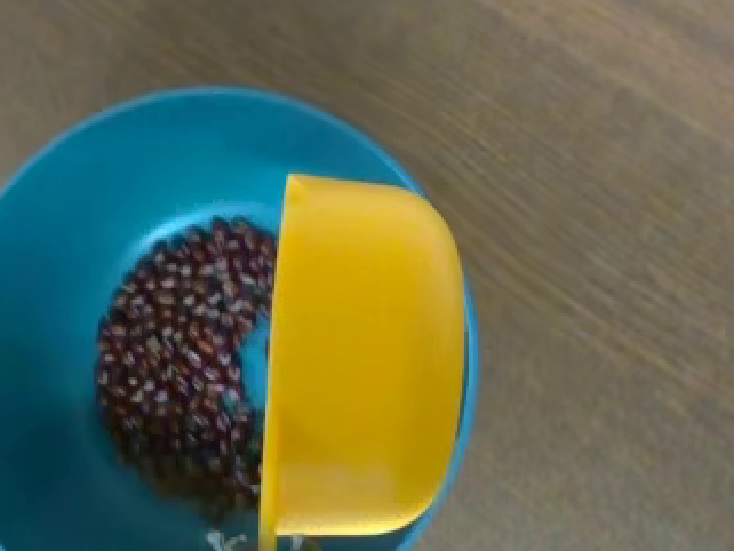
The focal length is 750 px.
Out of the blue bowl located at x=14, y=282 and the yellow scoop located at x=355, y=353, which is closer in?
The yellow scoop
Quick check: width of the yellow scoop located at x=355, y=353, in centimetres?
2.6 cm
